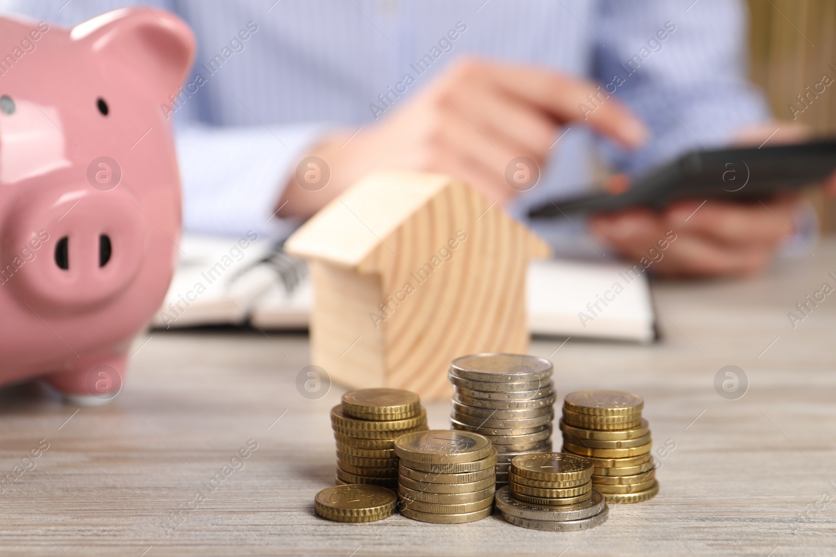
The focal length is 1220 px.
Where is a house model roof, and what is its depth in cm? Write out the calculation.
Pixel: (383, 218)
Endpoints: (288, 240), (486, 198)
Apparent size = sqrt((486 - 288)^2 + (240 - 198)^2) = 202 px
Physical size ≈ 6.6 cm
Distance from the camera = focal length * physical size / apparent size = 1220 * 6.6 / 202 = 39.9 cm
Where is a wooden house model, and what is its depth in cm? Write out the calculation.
Pixel: (413, 281)
Endpoints: (315, 306), (548, 249)
Apparent size = sqrt((548 - 315)^2 + (306 - 249)^2) = 240 px
Physical size ≈ 7.7 cm
Distance from the camera = focal length * physical size / apparent size = 1220 * 7.7 / 240 = 39.1 cm
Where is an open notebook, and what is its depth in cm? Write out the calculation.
Pixel: (290, 293)
Endpoints: (173, 285), (650, 301)
Apparent size = sqrt((650 - 173)^2 + (301 - 285)^2) = 477 px
Physical size ≈ 19.2 cm
Distance from the camera = focal length * physical size / apparent size = 1220 * 19.2 / 477 = 49.1 cm
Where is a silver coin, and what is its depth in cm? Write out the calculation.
Pixel: (549, 510)
Endpoints: (497, 506), (605, 508)
Apparent size = sqrt((605 - 497)^2 + (508 - 506)^2) = 108 px
Physical size ≈ 2.7 cm
Distance from the camera = focal length * physical size / apparent size = 1220 * 2.7 / 108 = 30.5 cm
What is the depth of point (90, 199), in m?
0.338
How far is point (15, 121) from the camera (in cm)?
33.2
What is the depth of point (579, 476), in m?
0.303
